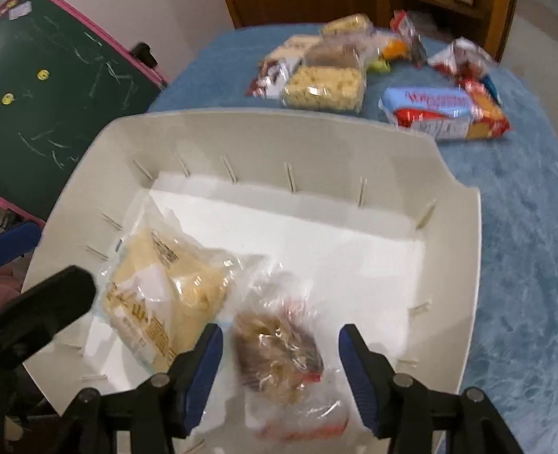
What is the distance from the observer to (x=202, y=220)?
23.8 cm

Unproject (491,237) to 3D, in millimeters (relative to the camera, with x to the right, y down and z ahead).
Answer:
(192, 2, 179)

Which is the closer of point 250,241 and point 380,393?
point 380,393

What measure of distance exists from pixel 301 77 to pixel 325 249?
0.214 meters

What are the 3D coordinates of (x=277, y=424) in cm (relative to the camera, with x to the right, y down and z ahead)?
(-0.1, 13.9, 14.7)

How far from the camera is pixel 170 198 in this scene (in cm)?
26.0

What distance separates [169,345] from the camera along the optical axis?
6.19 inches

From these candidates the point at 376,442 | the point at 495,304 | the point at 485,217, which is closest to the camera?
the point at 376,442

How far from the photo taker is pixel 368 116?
0.264 metres

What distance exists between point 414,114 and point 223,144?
177mm

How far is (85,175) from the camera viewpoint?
0.203m

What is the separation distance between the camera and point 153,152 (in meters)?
0.246

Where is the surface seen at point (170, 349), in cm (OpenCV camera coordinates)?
(-7.7, 8.3, 15.6)

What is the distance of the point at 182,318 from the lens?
0.534 feet

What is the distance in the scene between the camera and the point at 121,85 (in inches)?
20.83

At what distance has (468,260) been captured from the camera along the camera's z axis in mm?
103

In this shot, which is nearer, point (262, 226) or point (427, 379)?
point (427, 379)

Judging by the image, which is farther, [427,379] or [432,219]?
[432,219]

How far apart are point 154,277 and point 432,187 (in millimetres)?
212

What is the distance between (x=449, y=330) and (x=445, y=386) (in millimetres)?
29

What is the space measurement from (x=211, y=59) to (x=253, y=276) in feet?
1.429

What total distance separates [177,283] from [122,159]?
0.171m

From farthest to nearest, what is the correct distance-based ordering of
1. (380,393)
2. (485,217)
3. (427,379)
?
(485,217)
(427,379)
(380,393)
